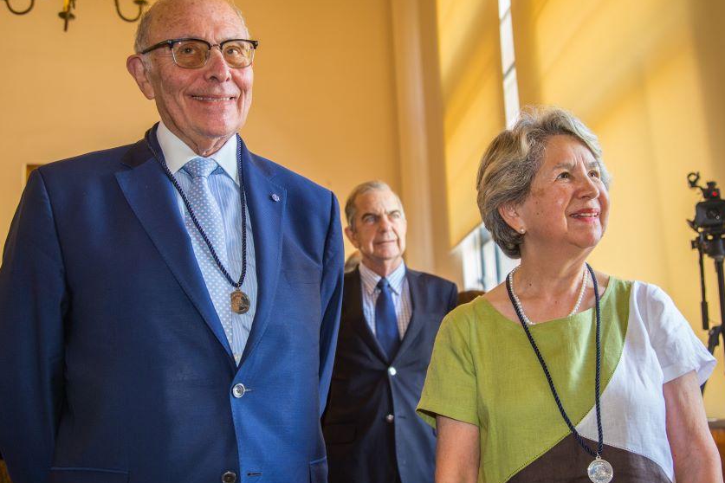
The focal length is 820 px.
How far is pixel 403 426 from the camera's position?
9.81 ft

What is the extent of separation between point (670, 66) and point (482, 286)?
4225 mm

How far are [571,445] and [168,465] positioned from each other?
0.82 m

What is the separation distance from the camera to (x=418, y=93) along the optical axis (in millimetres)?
9284

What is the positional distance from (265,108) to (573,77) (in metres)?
4.98

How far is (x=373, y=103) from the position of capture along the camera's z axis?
9.57 meters

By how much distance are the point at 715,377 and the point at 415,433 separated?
153cm

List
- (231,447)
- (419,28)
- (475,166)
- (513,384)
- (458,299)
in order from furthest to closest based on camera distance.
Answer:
(419,28), (475,166), (458,299), (513,384), (231,447)

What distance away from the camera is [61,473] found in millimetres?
1464

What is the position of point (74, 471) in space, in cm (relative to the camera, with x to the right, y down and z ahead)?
(-51, 41, 145)

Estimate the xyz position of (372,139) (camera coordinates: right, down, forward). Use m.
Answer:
(0.11, -1.18, 9.49)

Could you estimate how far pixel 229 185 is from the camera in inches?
69.4

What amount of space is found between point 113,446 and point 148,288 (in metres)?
0.29

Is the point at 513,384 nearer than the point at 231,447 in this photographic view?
No

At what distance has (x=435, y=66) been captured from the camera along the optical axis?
8755 mm

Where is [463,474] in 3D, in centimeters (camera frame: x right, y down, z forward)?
(22, 51, 176)

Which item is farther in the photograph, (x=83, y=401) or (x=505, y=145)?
(x=505, y=145)

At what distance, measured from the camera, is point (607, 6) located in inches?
180

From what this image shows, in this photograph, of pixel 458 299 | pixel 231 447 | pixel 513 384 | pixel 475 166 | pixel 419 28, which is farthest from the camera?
pixel 419 28

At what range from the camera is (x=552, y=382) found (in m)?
1.77

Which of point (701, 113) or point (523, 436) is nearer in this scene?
point (523, 436)

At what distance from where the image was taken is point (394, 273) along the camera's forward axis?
3330 millimetres

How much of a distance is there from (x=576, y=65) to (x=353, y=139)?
186 inches
